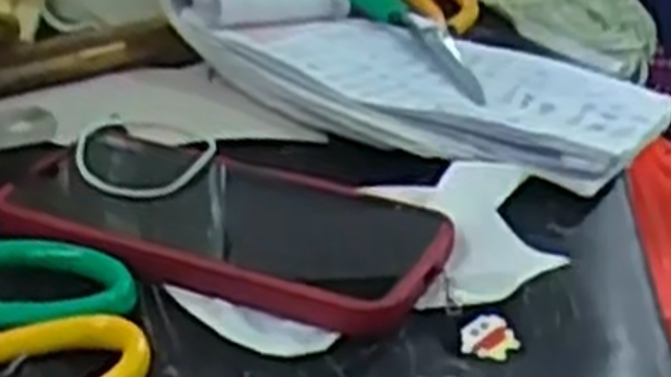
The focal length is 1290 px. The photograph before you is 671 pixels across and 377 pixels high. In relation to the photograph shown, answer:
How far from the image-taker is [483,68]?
0.662m

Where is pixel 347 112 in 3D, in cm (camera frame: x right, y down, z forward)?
(0.5, -3.4, 58.7)

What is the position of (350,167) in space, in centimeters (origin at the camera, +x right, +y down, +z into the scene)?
(0.7, -0.9, 58.1)

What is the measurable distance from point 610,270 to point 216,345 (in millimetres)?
159

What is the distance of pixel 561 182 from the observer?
552mm

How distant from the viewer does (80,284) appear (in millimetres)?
468

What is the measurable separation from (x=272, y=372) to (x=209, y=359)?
0.025 metres

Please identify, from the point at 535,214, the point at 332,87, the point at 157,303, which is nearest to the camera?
the point at 157,303

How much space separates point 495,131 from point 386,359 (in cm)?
16.7

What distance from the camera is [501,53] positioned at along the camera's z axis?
2.253 feet

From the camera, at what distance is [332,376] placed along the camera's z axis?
1.429 feet

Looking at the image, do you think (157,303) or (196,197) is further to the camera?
(196,197)

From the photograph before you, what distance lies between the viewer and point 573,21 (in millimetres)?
742

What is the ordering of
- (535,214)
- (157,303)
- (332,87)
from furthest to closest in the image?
1. (332,87)
2. (535,214)
3. (157,303)

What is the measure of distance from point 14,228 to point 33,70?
0.135 meters

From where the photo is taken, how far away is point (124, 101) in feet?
1.957

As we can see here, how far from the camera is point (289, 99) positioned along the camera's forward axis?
0.591 meters

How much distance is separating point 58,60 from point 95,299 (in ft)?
0.659

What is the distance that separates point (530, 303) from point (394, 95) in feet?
0.551

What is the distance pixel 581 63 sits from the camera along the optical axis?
71.2 cm

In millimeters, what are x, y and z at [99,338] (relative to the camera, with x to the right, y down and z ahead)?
(-79, 50, 430)

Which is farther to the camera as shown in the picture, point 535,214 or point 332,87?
point 332,87

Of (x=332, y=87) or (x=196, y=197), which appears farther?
(x=332, y=87)
